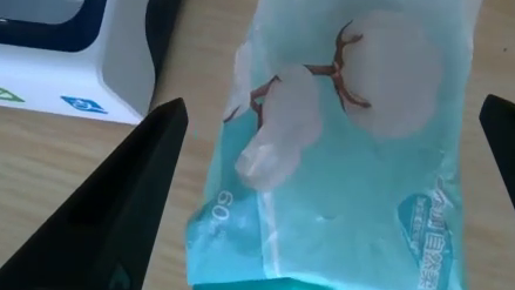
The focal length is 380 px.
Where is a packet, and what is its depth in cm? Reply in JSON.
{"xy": [326, 224], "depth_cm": 12.8}
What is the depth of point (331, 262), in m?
0.13
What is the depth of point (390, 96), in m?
0.14
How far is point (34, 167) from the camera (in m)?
0.21
